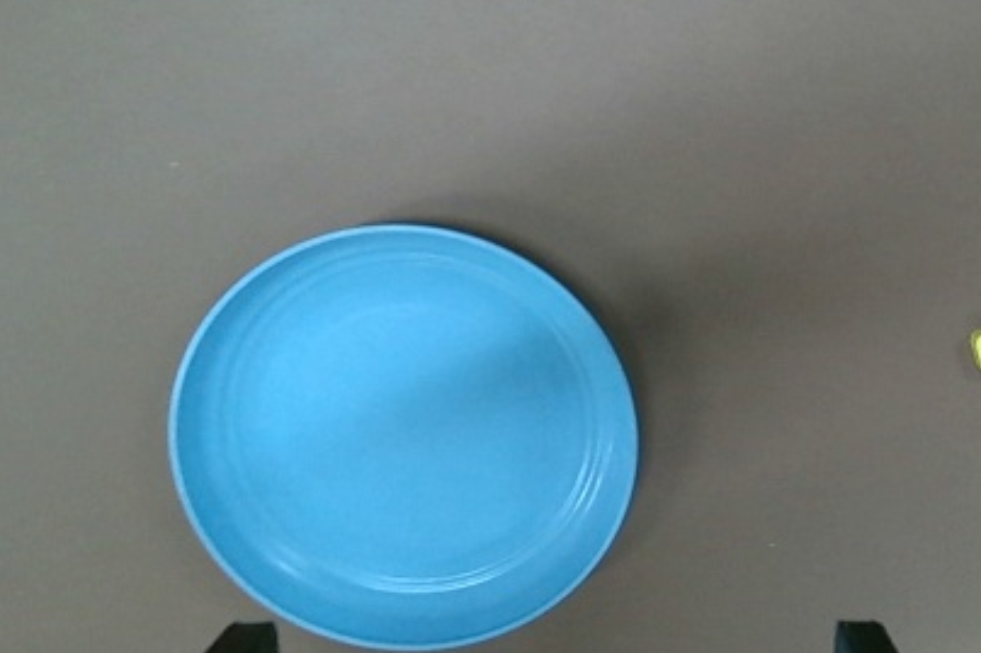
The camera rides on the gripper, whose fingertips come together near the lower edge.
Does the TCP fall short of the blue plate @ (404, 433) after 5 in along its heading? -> Yes.
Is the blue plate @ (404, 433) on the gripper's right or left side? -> Left.
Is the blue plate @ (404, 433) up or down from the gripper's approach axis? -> Down.
